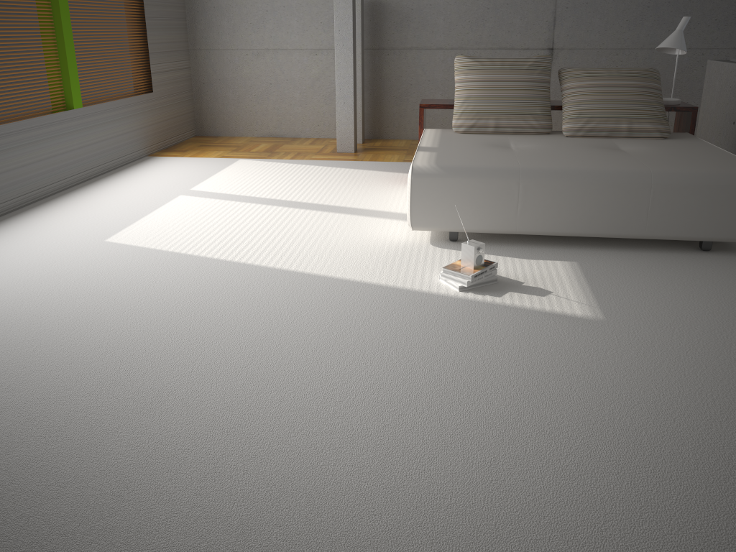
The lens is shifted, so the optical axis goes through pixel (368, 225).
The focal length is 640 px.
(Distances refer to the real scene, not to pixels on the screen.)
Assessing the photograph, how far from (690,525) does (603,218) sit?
2346 mm

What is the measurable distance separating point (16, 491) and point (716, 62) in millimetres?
6588

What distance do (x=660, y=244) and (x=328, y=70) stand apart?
4.87 m

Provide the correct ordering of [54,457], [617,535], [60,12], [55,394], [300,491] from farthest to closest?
1. [60,12]
2. [55,394]
3. [54,457]
4. [300,491]
5. [617,535]

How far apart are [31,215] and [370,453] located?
3.82 m

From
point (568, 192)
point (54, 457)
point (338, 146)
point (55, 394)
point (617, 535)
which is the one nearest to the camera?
point (617, 535)

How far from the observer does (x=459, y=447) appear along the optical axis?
6.99 ft

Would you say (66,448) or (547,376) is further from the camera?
(547,376)

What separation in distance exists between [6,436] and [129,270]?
1579 mm

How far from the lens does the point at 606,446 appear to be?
2.13 meters

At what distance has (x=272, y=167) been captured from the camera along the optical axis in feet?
21.1

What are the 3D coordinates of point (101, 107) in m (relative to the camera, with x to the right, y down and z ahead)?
(-2.55, -1.13, 6.09)

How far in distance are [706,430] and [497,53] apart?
596 cm

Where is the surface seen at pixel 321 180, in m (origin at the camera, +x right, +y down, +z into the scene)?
(-0.43, -0.42, 5.87)

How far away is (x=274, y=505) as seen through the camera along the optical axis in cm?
188

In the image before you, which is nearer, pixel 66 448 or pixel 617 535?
pixel 617 535

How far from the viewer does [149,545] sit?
68.4 inches

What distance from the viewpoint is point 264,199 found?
5220mm

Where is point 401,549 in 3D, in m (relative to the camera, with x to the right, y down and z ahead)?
(0.09, 0.88, 1.72)

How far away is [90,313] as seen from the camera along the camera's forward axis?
3.15 m

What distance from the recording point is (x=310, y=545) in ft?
5.68

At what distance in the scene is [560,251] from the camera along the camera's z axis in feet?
13.1

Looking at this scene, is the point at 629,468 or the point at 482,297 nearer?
the point at 629,468
